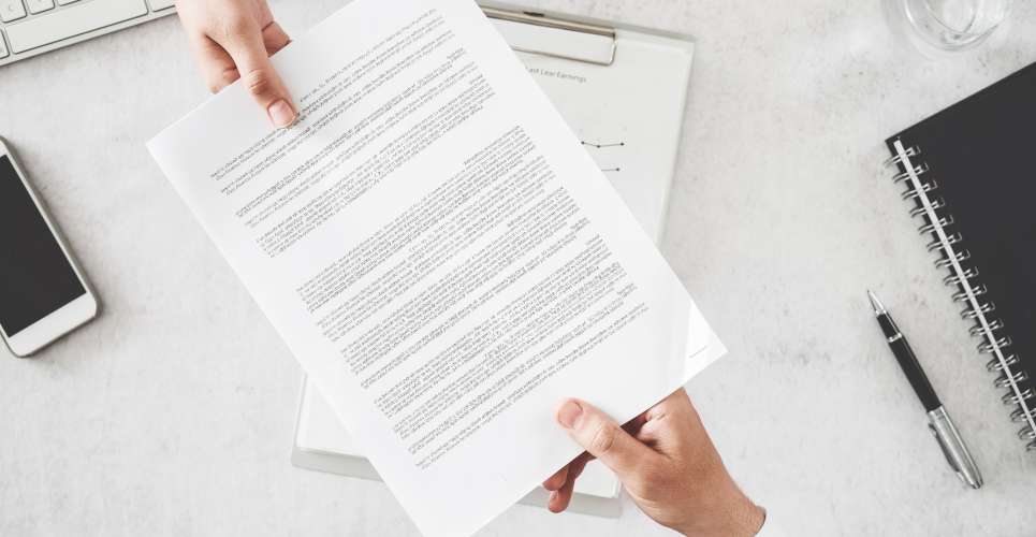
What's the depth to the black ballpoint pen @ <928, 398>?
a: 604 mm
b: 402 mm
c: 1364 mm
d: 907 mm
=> a
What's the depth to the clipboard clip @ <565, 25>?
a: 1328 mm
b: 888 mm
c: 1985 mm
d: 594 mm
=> d
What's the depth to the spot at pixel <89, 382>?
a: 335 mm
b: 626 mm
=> b
